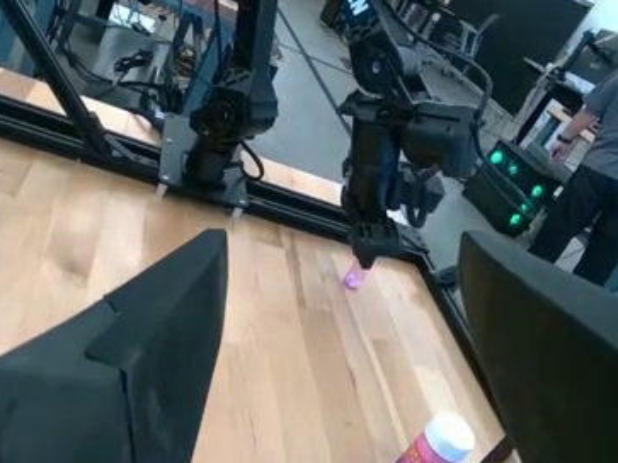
Approach-axis distance from fingertips to the white cap, please. [mm] A rough figure will do. 260
pointing at the white cap: required horizontal and vertical move
[mm] A rough figure will do. 125 right, 317 down
